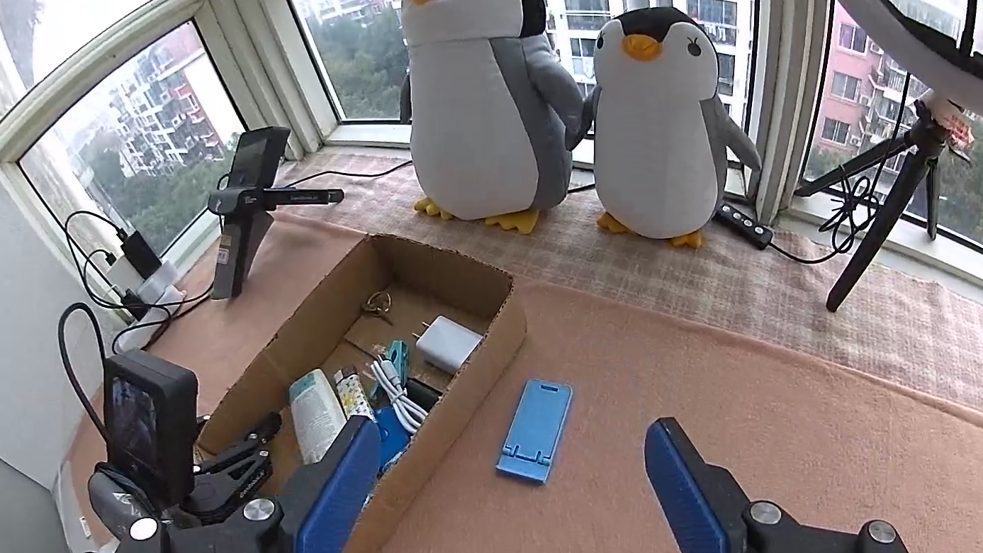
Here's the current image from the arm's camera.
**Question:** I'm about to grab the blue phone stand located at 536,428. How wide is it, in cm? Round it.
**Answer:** About 4 cm across.

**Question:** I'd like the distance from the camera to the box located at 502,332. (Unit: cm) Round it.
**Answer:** Looks like 31 cm.

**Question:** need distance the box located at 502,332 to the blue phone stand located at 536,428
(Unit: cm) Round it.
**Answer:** Straight line: 7 cm.

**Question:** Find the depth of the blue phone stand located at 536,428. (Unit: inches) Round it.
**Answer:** The camera is 12 in from the blue phone stand located at 536,428.

